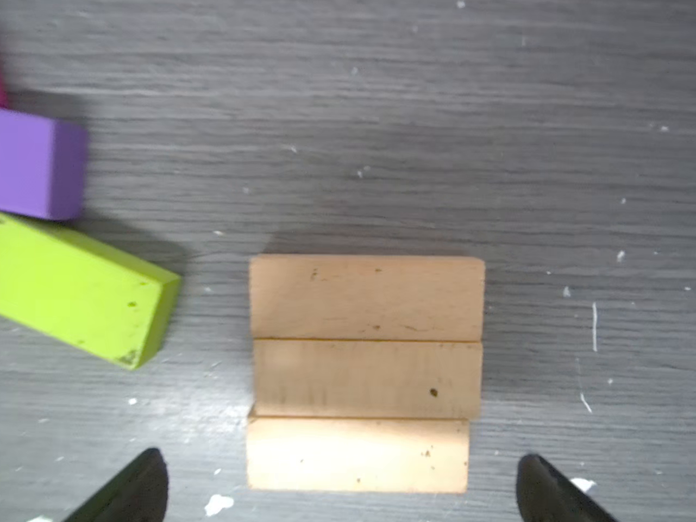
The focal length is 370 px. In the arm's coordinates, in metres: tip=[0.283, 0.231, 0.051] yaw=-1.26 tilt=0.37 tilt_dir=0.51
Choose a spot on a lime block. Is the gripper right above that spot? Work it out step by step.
Lime block: pixel (67, 286)
Going straight down, the gripper lands at: (347, 415)
Gap right in the image ≈ -0.089 m
Gap up in the image ≈ 0.040 m
Image right, in the arm's axes = (cos(yaw), sin(yaw)) = (cos(-1.26), sin(-1.26)) = (0.306, -0.952)
Image up, in the arm's axes = (-sin(yaw), cos(yaw)) = (0.952, 0.306)
Move = gap right × image right + gap up × image up = -0.089 × (0.306, -0.952) + 0.040 × (0.952, 0.306) = (0.011, 0.097) m
Goal = tip + move = (0.283, 0.231) + (0.011, 0.097) = (0.294, 0.328) m
Distance to move = √(0.011² + 0.097²) = 0.098 m
Lined up (within 0.02 m)? 0.098 ≥ 0.02, so no
